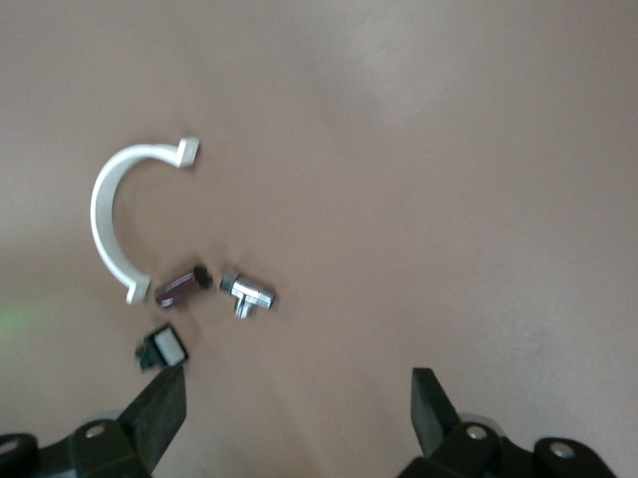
Looking at this photo, what's the depth of point (607, 133) in cm? Reply in plain English.
Approximately 31.2 centimeters.
From this vantage point, how far off is the metal fitting in cm? Reply in plain English. (Use "n/a" if it's out of view.)
Approximately 40.6 centimeters.
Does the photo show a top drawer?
No
In this picture, how far from the camera is the small switch in cm? Reply in plain English. (Use "n/a" if it's out of view.)
The depth is 43.5 centimeters.
